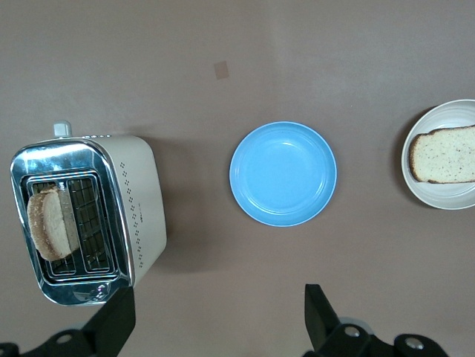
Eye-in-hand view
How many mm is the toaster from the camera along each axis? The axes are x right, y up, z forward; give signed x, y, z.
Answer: [-183, 9, 393]
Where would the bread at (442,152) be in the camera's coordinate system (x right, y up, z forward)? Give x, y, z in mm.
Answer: [369, 53, 519]
